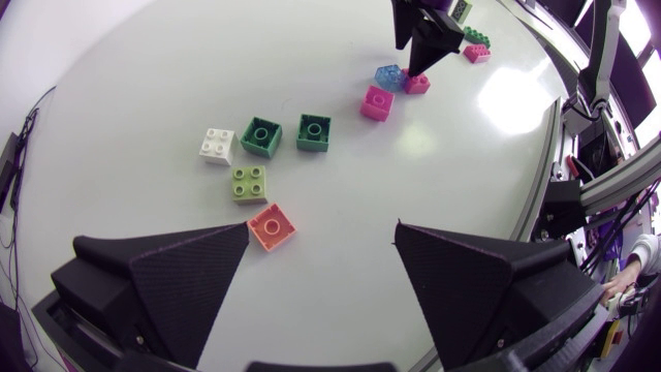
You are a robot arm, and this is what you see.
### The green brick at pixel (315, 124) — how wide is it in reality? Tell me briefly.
To grasp the green brick at pixel (315, 124), the gripper must open about 3.1 centimetres.

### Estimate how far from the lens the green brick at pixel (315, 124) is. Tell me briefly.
The camera sees the green brick at pixel (315, 124) at a depth of 23.2 centimetres.

